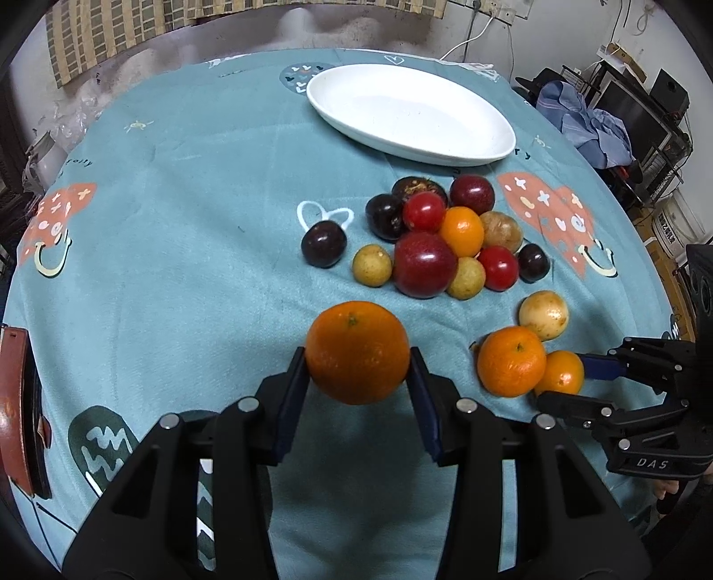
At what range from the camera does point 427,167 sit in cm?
24.1

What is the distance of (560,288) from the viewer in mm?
194

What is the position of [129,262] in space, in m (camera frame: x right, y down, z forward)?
(-0.176, -0.016, 0.158)

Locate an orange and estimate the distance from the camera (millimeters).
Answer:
(357,352), 98 millimeters

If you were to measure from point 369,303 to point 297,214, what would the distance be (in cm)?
11.0

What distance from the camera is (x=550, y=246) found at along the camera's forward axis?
0.214m

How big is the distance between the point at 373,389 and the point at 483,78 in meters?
0.638

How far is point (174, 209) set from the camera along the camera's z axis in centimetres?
18.4

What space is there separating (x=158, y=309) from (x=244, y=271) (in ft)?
0.220

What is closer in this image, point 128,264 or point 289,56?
point 128,264

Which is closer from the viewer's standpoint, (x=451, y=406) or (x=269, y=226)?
(x=451, y=406)

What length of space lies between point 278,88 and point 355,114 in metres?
0.131

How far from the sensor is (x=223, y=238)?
0.585 ft

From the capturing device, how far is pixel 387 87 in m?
0.316

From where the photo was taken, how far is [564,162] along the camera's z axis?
0.296 metres

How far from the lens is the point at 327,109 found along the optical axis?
26.0cm

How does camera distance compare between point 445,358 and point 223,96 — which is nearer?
point 445,358

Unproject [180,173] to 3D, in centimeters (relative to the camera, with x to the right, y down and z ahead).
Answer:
(-16.4, -10.3, 20.3)
